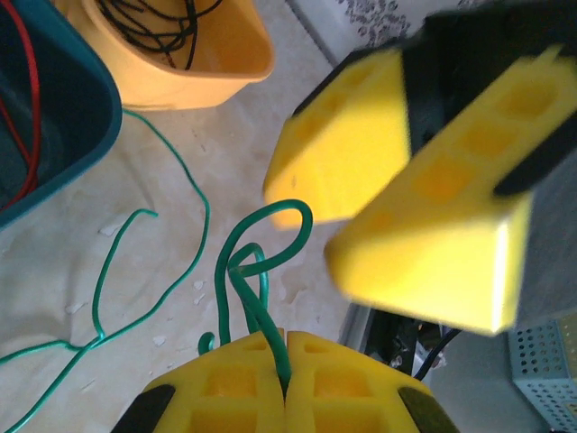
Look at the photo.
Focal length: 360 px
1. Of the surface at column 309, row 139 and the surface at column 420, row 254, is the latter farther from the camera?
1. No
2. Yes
1.
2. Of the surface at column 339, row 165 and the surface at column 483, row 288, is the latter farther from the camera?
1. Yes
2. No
2.
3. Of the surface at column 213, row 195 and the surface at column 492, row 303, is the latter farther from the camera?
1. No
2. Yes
1.
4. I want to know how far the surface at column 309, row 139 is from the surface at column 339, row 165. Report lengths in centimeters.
1.4 centimeters
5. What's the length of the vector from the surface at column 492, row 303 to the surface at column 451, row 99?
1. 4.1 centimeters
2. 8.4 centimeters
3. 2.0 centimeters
2.
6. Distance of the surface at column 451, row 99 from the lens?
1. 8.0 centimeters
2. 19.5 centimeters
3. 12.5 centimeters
3.
